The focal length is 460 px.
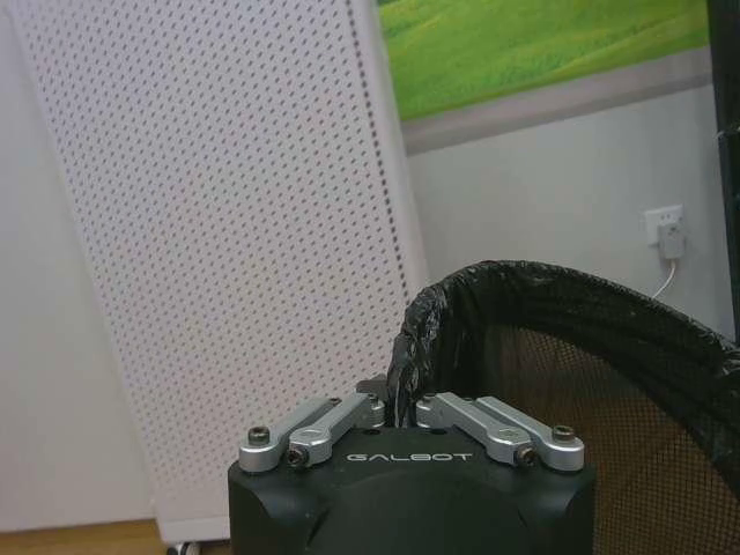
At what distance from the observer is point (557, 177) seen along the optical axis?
1113 mm

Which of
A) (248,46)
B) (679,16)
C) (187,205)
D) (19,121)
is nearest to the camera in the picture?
(248,46)

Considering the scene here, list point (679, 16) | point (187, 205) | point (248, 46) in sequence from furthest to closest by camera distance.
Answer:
1. point (679, 16)
2. point (187, 205)
3. point (248, 46)

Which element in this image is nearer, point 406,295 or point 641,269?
point 406,295

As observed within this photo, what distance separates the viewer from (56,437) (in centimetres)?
87.6

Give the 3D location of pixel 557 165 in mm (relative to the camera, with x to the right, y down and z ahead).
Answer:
(454, -292, 1108)

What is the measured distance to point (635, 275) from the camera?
3.691 feet

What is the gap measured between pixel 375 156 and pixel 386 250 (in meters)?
0.14

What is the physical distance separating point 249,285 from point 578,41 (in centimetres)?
94.4

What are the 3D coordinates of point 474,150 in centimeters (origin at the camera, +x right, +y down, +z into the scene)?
(25.5, -33.5, 113.3)

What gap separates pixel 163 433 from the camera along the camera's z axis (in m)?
0.78

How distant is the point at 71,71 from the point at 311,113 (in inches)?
15.24

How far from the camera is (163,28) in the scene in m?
0.66

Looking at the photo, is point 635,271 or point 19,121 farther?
point 635,271

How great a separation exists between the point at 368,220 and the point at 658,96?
841 millimetres

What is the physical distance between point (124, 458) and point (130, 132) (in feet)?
1.95

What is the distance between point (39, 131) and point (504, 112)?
96.2 cm

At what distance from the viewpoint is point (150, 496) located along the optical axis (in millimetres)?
861

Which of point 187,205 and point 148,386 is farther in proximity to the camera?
point 148,386

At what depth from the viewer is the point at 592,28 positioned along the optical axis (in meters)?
1.04

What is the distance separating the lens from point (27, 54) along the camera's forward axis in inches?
27.55

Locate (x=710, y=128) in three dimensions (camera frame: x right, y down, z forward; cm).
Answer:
(77.9, -36.1, 103.8)

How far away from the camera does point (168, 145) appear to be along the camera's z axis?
688mm
